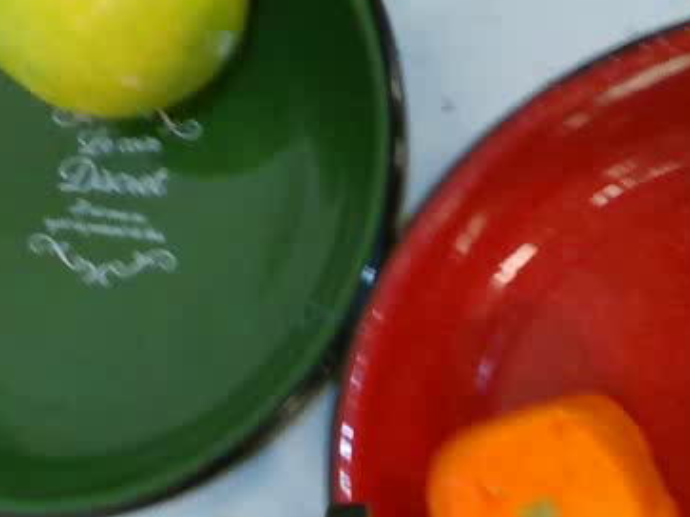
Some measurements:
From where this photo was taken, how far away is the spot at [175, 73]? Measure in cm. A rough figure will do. The depth is 35 cm.
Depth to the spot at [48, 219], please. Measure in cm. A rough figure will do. Looks like 39 cm.
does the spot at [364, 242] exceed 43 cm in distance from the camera no
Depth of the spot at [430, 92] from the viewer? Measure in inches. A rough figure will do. The depth is 14 in.
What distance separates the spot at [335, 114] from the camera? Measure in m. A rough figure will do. 0.35 m.
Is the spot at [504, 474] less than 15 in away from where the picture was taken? yes
